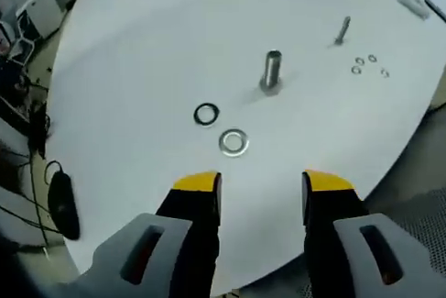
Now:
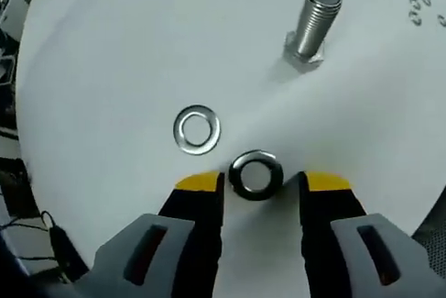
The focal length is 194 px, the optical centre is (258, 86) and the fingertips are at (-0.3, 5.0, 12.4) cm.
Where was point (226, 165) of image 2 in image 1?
[219, 136]
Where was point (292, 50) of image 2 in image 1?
[263, 83]
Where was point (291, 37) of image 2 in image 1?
[263, 76]
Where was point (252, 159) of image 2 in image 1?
[232, 134]
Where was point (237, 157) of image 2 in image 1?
[225, 133]
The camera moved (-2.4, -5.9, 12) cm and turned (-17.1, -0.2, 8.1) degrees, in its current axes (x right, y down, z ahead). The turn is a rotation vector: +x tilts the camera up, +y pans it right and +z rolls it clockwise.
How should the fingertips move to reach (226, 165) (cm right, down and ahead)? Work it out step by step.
Same point in image 1: (219, 136)
Lens distortion: small
Without the rotation = (219, 136) rotated by (17.1, 0.2, -8.1) degrees = (224, 82)
Parallax in y = 82 - 165 = -83 px
Pixels from centre = 82 - 86 = -4 px
Depth = (focal length * move down - pixels from centre * move ahead) / parallax = (194 * (-5.9) - (-4) * 12) / (-83) = (-1144.6 - (-48)) / (-83) = -1096.6 / (-83) = 13.2 cm
Right of the camera ≈ -2.3 cm
Down from the camera ≈ 5.7 cm
From the fingertips = (right, down, depth) - fingertips = (-2.3, 5.7, 13.2) - (-0.3, 5.0, 12.4) = (-2.0, 0.7, 0.8) cm
Is that point where the fingertips would close? maybe
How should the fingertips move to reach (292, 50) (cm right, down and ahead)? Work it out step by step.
Same point in image 1: (263, 83)
Lens distortion: small
Without the rotation = (263, 83) rotated by (17.1, 0.2, -8.1) degrees = (259, 22)
Parallax in x = 259 - 292 = -33 px
Pixels from centre = 259 - 258 = 1 px
Depth = (focal length * move right - pixels from centre * move ahead) / parallax = (194 * (-2.4) - 1 * 12) / (-33) = (-465.6 - 12) / (-33) = -477.6 / (-33) = 14.5 cm
Right of the camera = (x - centre x) * depth / focal length = (292 - 258) * 14.5 / 194 = 2.5 cm
Down from the camera = (y - centre y) * depth / focal length = (50 - 86) * 14.5 / 194 = -2.7 cm
From the fingertips = (right, down, depth) - fingertips = (2.5, -2.7, 14.5) - (-0.3, 5.0, 12.4) = (2.8, -7.7, 2.1) cm
Is that point where the fingertips would close? no
